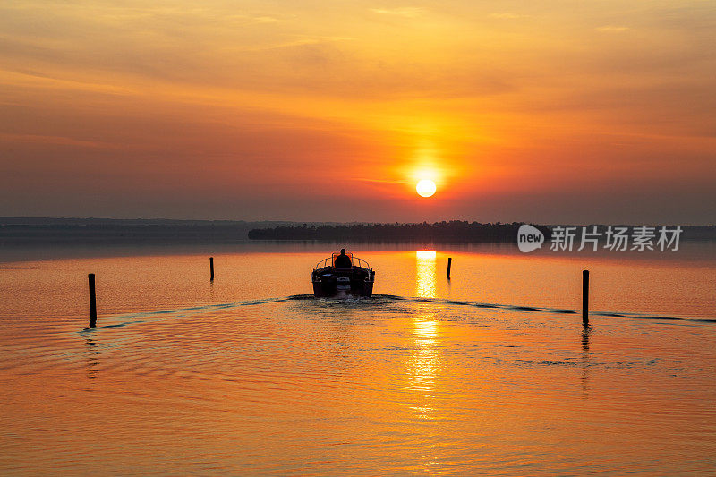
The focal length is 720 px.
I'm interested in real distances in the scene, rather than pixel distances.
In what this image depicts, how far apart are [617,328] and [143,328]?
21511 mm

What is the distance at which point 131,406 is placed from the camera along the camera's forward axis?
1684 centimetres

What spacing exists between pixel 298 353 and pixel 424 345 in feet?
16.3

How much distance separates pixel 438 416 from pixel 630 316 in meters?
25.5

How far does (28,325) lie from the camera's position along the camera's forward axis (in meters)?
32.9

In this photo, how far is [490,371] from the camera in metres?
21.8

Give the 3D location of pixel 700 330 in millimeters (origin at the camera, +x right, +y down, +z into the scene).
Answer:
(15269, 4112, 32125)

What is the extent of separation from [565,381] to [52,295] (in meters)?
39.2

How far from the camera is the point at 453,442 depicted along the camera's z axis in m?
14.0

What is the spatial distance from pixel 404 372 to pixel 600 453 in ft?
28.6

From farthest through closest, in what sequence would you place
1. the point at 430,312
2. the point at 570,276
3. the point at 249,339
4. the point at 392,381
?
1. the point at 570,276
2. the point at 430,312
3. the point at 249,339
4. the point at 392,381

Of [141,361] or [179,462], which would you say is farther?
[141,361]

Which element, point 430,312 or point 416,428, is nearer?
point 416,428

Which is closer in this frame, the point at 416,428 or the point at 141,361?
the point at 416,428

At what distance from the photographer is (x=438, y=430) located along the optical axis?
14.8 metres

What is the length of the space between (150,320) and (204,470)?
24.3 m

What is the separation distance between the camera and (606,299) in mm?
50531

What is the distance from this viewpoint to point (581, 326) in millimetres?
34062

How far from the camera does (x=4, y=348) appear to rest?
2575 cm

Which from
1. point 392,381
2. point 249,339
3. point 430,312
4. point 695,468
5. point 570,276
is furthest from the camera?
point 570,276

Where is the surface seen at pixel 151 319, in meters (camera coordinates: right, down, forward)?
(-10.35, 4.04, 36.12)

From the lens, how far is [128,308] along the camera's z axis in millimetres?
42062

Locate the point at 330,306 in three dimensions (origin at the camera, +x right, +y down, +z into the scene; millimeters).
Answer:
(-1643, 4093, 43344)
